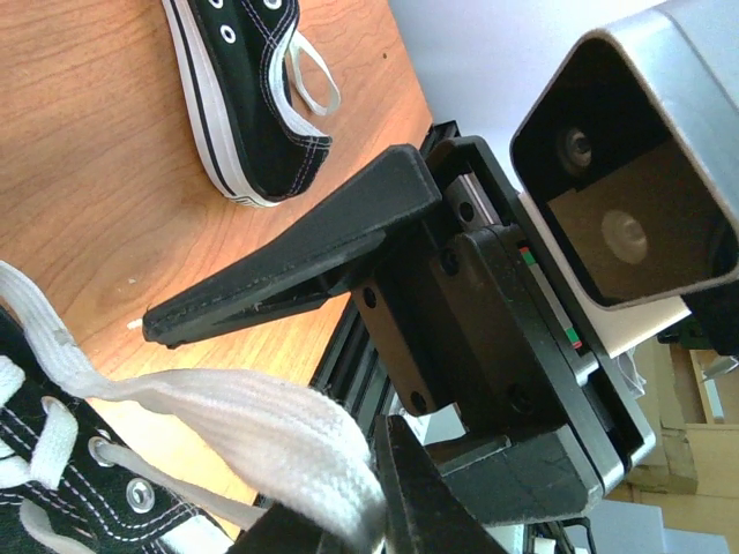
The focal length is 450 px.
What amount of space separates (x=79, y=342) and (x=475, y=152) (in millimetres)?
168

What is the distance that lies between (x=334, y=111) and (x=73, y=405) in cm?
31.5

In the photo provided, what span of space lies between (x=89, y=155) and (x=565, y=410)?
8.18 inches

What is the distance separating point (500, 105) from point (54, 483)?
2.114 ft

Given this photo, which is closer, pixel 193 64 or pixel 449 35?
pixel 193 64

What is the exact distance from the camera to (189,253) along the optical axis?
234mm

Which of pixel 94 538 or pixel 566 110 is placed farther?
pixel 94 538

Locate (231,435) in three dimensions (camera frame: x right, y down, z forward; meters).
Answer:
(-0.021, 0.025, 0.072)

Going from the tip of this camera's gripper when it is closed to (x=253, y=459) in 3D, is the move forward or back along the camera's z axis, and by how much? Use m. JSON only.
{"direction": "back", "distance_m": 0.028}

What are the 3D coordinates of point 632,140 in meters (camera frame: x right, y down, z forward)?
(0.040, -0.021, 0.067)

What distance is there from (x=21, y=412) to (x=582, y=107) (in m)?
0.142

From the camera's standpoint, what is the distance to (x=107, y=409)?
0.611 feet

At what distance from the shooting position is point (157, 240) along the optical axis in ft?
0.716

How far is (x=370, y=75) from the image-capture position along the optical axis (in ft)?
1.455

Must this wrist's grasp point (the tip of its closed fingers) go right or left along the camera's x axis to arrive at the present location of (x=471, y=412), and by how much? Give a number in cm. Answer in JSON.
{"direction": "right", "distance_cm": 3.1}

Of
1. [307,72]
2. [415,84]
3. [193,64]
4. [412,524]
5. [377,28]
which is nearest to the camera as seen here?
[412,524]

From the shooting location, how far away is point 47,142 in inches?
7.14

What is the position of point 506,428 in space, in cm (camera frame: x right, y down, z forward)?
(3.7, 3.9, 11.9)

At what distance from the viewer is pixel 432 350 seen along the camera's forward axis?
144 mm

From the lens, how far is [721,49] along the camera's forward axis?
0.202 feet

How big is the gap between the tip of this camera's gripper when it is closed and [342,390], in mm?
244

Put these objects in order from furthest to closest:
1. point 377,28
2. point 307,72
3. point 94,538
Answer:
point 377,28 → point 307,72 → point 94,538

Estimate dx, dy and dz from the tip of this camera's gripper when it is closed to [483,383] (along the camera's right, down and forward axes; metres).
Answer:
(0.032, -0.005, 0.030)

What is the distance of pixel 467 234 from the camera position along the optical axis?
0.113 metres

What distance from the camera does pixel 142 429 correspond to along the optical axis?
198 millimetres

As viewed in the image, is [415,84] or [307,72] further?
[415,84]
